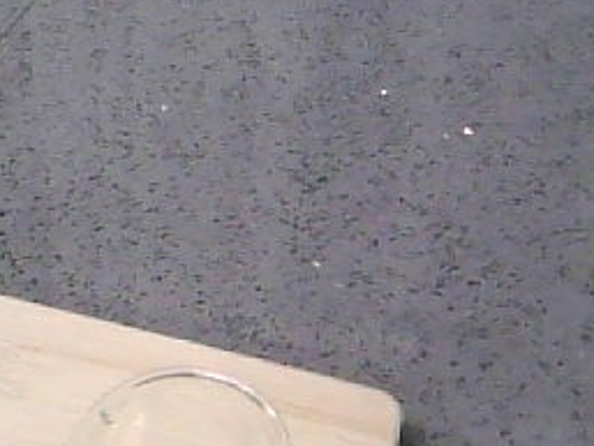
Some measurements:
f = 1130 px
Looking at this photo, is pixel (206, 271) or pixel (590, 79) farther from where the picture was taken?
pixel (590, 79)

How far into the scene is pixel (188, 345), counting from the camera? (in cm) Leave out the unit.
35.6

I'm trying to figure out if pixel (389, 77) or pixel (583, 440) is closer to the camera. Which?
pixel (583, 440)

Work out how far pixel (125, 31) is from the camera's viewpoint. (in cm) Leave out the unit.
51.8

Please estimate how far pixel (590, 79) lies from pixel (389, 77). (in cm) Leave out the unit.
8.9

